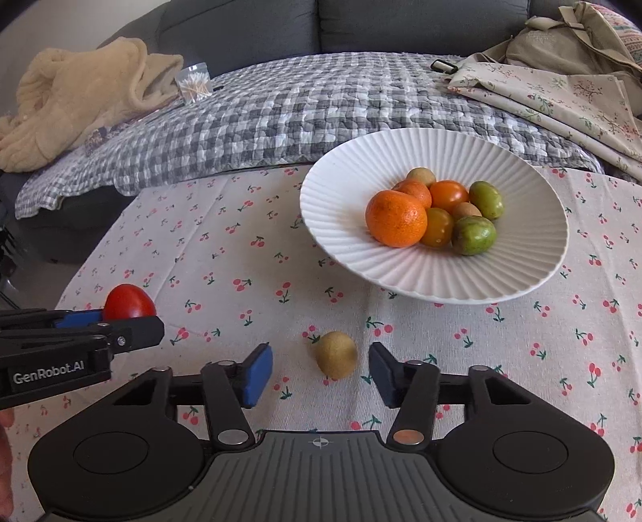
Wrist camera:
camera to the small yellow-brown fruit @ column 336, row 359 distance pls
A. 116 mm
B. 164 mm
B
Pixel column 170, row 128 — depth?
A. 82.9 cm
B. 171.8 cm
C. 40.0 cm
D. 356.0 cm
C
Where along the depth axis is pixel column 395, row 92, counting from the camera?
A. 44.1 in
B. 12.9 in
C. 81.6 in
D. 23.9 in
B
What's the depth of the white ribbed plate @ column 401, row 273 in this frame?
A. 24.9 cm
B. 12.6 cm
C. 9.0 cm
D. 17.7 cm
D
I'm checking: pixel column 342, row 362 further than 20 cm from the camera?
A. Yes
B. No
B
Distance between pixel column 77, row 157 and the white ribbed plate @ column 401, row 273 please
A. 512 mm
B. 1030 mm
B
